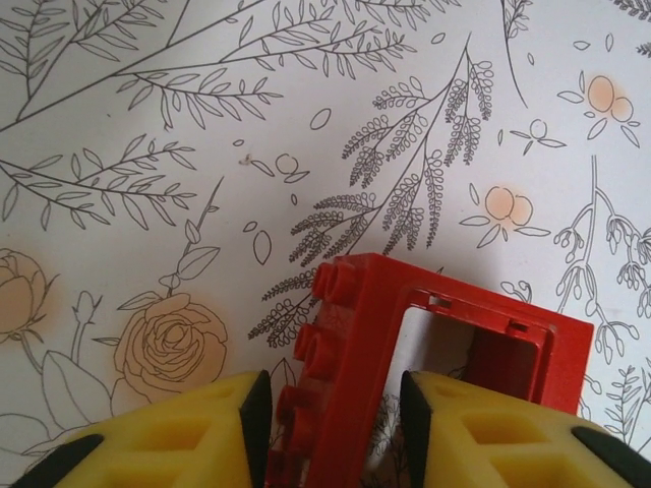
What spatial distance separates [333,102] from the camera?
4.45 inches

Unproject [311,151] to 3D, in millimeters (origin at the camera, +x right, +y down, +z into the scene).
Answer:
(-5, -26, 111)

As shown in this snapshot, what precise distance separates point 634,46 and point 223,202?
0.154 metres

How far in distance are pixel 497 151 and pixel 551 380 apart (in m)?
0.071

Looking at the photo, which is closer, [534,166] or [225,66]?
[225,66]

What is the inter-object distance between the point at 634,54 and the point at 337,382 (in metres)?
0.157

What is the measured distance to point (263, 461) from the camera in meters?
0.084

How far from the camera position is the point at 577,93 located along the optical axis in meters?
0.134

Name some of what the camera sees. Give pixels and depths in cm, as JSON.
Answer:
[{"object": "hollow red plastic frame brick", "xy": [356, 337], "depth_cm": 7.9}]

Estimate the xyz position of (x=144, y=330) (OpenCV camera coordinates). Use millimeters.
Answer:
(-46, 21, 98)

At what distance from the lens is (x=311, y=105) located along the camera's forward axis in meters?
0.111

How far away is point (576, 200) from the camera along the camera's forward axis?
0.429 feet

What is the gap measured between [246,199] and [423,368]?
0.227 ft

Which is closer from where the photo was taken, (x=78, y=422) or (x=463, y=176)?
(x=78, y=422)

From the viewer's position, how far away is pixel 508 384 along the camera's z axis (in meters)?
0.096

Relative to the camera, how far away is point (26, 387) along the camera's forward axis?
9.1 centimetres

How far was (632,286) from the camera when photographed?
0.440ft

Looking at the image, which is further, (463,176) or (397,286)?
(463,176)
